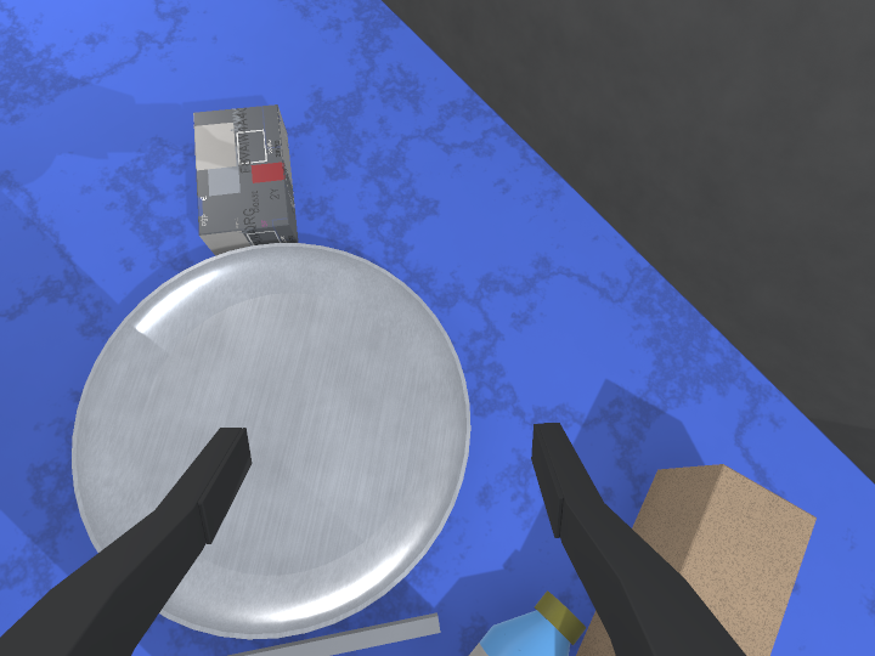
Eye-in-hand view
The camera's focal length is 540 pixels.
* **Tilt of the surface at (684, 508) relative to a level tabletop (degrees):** 90°
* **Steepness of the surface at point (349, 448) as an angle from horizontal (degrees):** 0°
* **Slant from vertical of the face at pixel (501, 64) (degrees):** 0°
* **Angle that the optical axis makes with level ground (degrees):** 73°
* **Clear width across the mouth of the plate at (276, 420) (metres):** 0.26 metres
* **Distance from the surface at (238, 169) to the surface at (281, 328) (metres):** 0.12 metres
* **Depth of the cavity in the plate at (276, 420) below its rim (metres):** 0.02 metres
